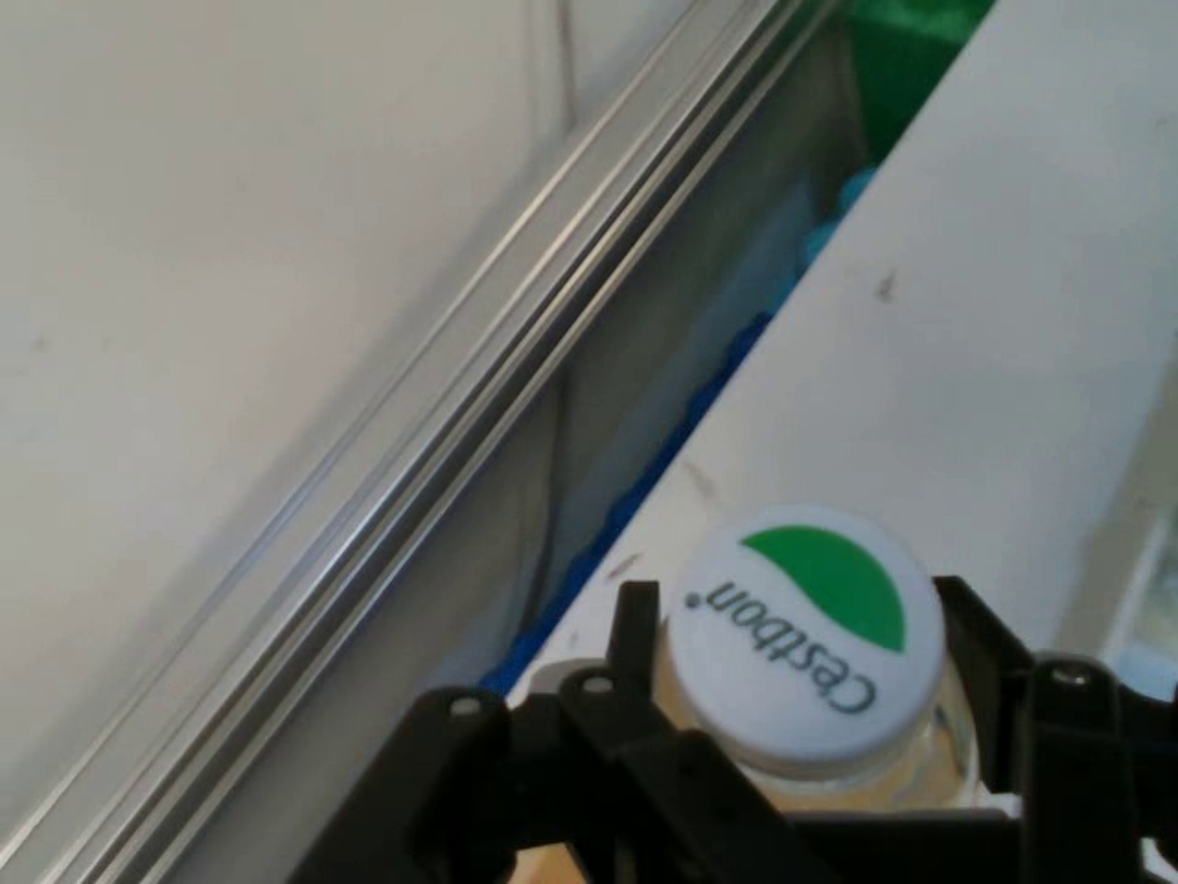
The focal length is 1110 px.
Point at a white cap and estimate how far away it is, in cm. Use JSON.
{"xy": [807, 625], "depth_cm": 15.0}
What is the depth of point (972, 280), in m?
0.522
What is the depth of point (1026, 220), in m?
0.529
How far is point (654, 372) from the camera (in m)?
0.852
